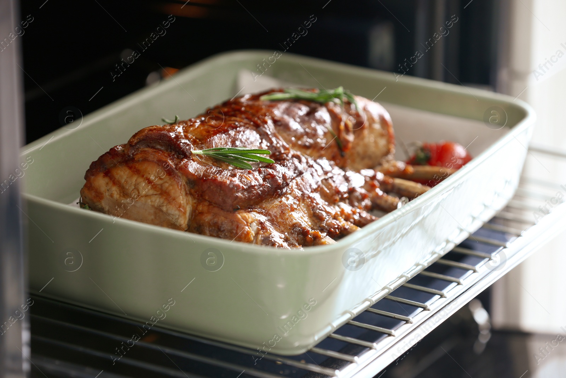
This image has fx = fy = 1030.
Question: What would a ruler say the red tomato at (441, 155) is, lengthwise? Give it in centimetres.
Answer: 4.4 centimetres

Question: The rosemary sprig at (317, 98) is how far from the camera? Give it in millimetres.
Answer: 720 millimetres

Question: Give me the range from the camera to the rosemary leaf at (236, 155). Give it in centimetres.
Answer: 61.1 centimetres

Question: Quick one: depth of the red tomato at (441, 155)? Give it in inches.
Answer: 30.1 inches

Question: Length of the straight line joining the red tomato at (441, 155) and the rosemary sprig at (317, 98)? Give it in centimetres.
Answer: 11.0 centimetres

